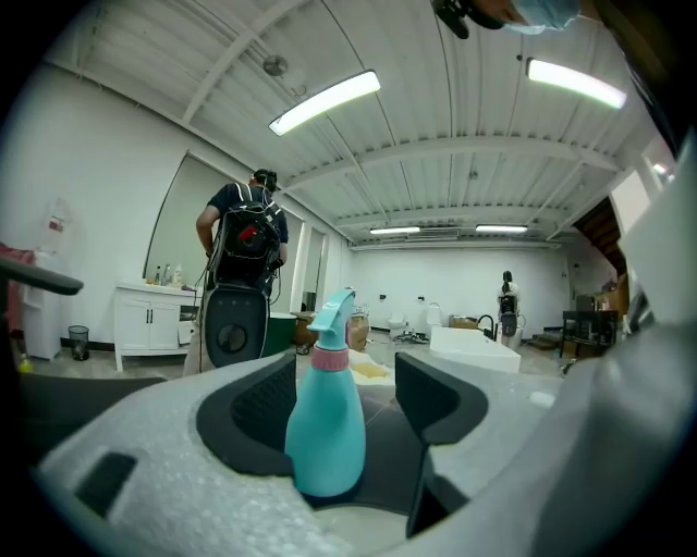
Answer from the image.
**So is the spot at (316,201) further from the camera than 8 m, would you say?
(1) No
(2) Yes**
1

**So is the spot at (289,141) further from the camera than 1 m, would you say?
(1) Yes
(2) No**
1

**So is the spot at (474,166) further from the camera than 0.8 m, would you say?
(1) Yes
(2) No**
1

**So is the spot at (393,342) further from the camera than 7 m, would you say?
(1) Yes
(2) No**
2

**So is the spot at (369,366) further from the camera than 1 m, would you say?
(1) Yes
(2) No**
1

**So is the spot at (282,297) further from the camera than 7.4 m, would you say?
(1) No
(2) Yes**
1

